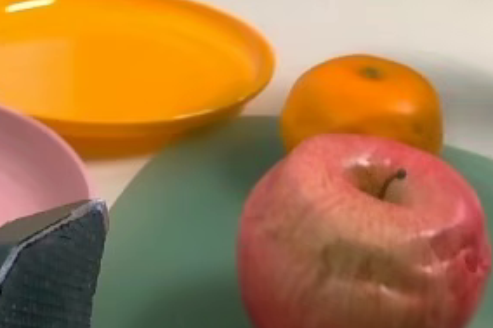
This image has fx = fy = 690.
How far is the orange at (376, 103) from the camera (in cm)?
31.2
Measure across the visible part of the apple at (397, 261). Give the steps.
True span ≈ 7.6 cm
Opposite edges: (236, 261), (490, 261)
Span in pixels = 490 − 236 = 254 px
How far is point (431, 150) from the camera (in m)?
0.308
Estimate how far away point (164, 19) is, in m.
0.473
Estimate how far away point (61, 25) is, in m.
0.449
